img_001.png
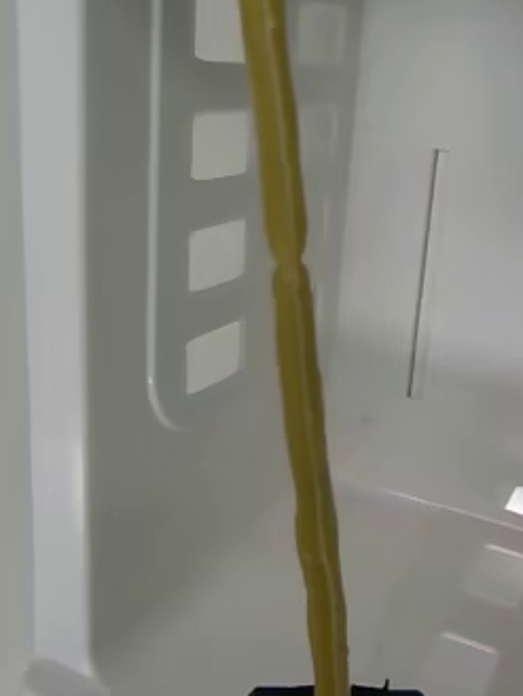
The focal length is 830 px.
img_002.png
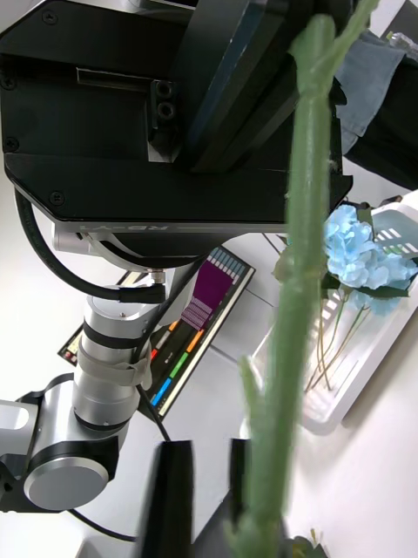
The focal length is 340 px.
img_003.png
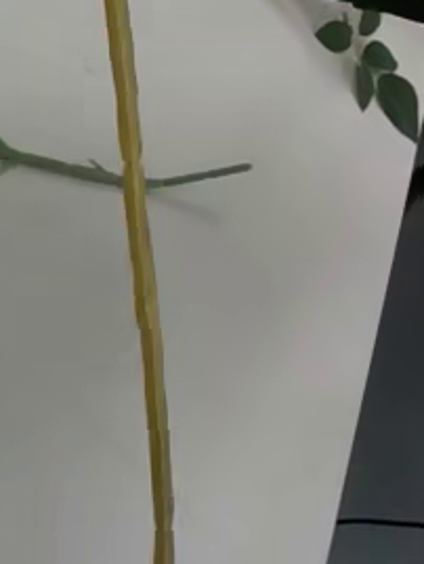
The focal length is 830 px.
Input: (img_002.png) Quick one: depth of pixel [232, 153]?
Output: About 10.2 centimeters.
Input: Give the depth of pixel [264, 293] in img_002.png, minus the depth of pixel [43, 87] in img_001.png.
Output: 217.7 centimeters.
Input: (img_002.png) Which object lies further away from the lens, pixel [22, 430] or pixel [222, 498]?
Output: Pixel [222, 498].
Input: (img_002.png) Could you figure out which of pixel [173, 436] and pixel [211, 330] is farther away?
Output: Pixel [173, 436].
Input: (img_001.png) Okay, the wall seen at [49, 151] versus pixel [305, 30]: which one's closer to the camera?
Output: The wall seen at [49, 151].
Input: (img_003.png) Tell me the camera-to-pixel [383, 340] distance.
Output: About 198.3 centimeters.
